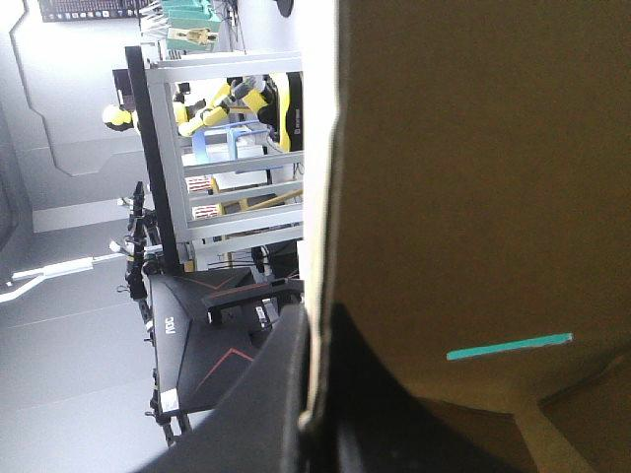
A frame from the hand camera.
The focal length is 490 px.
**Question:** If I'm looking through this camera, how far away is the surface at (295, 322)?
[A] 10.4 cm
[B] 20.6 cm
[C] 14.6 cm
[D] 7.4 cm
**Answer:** A

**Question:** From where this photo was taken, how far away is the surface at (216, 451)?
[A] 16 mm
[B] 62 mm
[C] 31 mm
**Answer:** B

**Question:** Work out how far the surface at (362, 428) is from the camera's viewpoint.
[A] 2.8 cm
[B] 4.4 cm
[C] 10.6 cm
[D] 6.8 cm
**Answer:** D

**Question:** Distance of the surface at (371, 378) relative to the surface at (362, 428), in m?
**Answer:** 0.015 m.

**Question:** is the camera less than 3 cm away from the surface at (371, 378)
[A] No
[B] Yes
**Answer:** A

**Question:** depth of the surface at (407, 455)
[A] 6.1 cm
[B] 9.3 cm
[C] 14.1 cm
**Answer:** A

